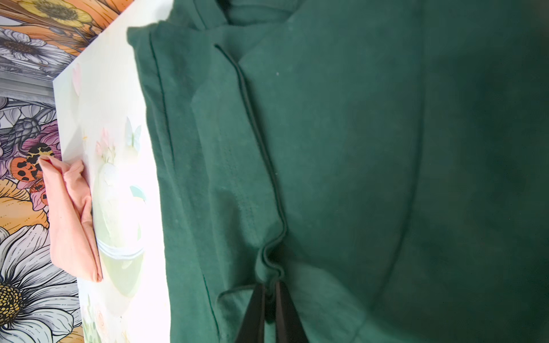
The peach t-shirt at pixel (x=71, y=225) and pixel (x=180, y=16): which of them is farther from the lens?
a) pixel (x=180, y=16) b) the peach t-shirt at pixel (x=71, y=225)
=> b) the peach t-shirt at pixel (x=71, y=225)
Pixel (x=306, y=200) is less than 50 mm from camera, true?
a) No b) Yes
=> a) No
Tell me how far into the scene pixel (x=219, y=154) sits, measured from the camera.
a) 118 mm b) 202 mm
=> a) 118 mm
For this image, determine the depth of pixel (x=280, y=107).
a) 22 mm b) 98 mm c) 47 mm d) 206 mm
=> b) 98 mm
